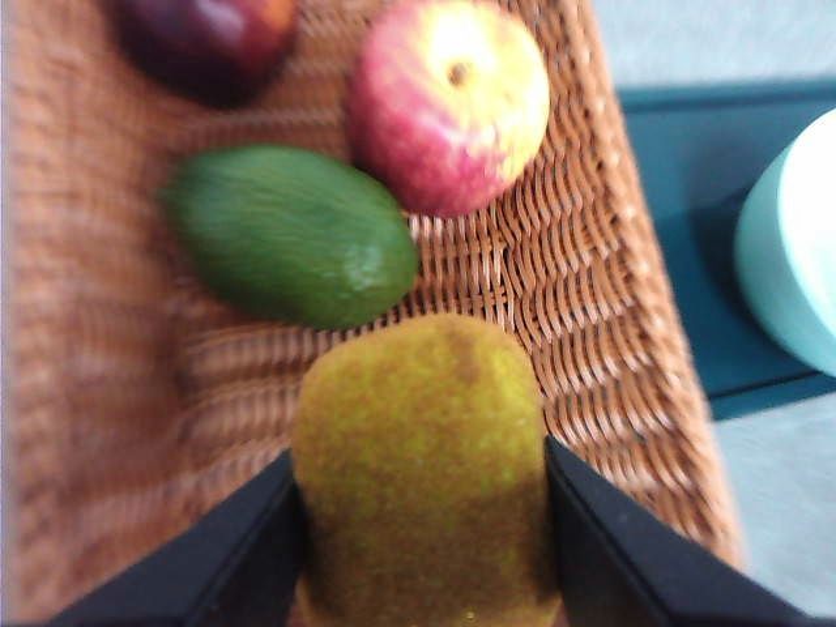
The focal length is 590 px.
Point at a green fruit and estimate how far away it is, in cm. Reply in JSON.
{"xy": [291, 235], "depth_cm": 18.1}
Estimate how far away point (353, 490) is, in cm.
9.4
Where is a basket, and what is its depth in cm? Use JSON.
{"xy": [615, 328], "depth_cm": 20.1}
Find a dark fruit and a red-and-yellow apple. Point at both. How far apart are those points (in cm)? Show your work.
Dark fruit: pixel (209, 41), depth ≈ 19.2 cm
Red-and-yellow apple: pixel (450, 103), depth ≈ 18.3 cm
Difference across the image ≈ 8.0 cm
Depth difference = 19.2 - 18.3 = 0.9 cm
Total distance = √(difference across the image² + depth difference²) = √(8.0² + 0.9²) = 8.1 cm
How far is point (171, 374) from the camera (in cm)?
20.4
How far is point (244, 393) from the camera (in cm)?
21.3
